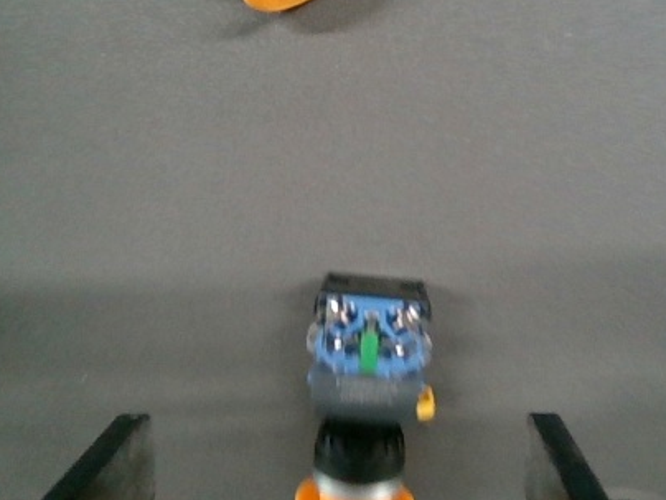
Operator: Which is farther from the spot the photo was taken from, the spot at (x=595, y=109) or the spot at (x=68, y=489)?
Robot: the spot at (x=595, y=109)
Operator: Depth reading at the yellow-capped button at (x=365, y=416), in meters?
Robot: about 0.197 m
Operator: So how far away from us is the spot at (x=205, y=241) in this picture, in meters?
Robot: about 0.218 m
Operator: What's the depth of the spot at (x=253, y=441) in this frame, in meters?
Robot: about 0.231 m
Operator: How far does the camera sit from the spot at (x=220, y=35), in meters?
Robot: about 0.204 m
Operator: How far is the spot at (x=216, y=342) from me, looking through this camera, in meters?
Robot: about 0.225 m
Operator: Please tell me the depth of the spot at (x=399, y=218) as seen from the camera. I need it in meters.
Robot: about 0.211 m
